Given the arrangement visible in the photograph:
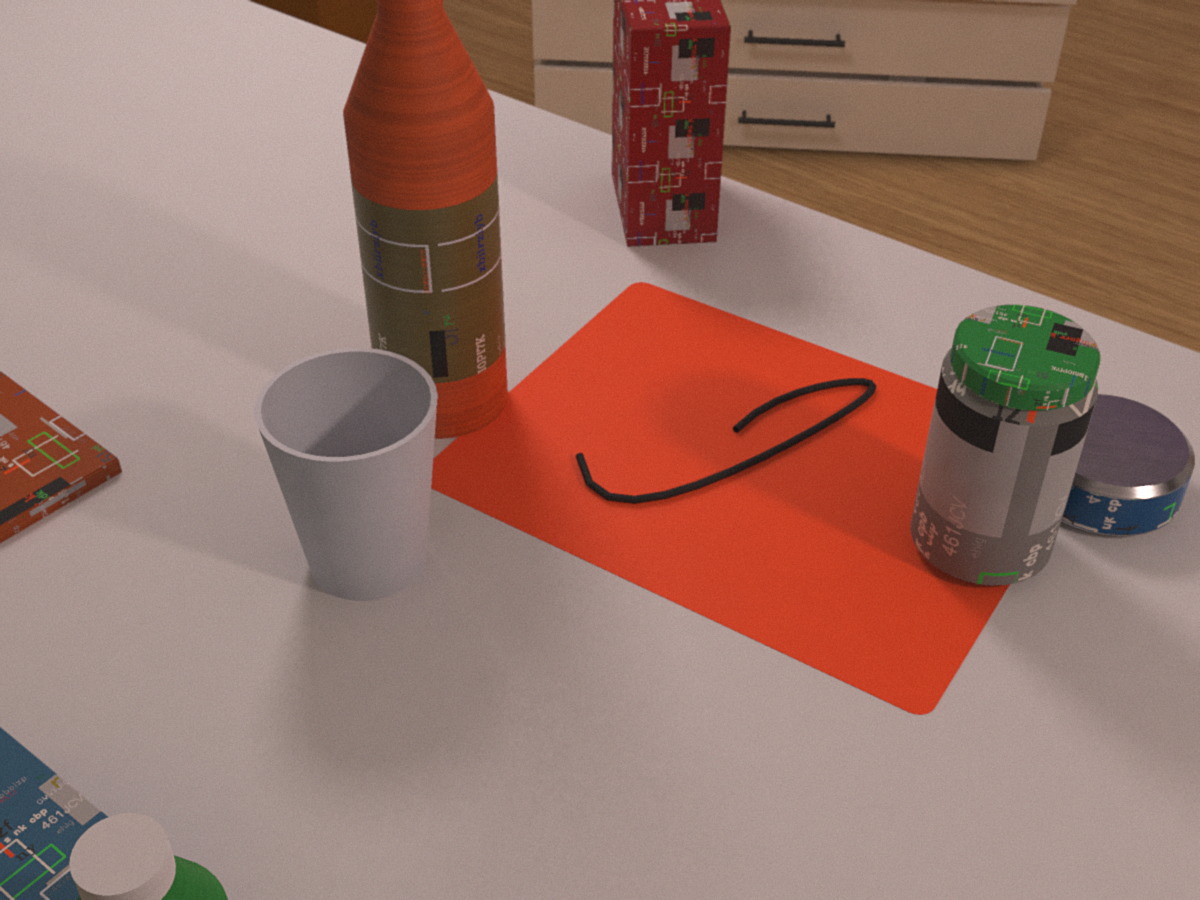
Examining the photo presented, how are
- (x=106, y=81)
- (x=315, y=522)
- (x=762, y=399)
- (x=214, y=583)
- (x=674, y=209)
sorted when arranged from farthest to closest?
(x=106, y=81)
(x=674, y=209)
(x=762, y=399)
(x=214, y=583)
(x=315, y=522)

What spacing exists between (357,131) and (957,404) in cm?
31.8

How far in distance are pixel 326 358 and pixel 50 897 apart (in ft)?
0.94

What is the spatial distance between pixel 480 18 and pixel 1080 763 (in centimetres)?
254.9

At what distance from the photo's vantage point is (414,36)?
68.8 centimetres

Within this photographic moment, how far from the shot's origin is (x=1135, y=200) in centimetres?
241.7

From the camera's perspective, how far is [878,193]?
2430 millimetres

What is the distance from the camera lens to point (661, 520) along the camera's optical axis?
2.538ft

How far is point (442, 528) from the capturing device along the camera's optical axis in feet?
2.52

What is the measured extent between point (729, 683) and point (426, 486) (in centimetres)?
17.4

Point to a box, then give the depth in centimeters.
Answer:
[669,118], 91.7 centimeters

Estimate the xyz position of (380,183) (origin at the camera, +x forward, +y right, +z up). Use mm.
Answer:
(721, -109, 133)

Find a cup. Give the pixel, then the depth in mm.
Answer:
[357, 496], 670 mm

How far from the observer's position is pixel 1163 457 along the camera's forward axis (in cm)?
76.1

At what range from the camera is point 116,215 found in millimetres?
1005

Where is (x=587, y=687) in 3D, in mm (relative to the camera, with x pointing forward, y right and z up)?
(687, -6, -112)

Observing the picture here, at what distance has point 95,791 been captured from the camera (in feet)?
2.10

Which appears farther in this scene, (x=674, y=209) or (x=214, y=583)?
(x=674, y=209)

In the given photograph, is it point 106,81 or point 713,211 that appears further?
point 106,81
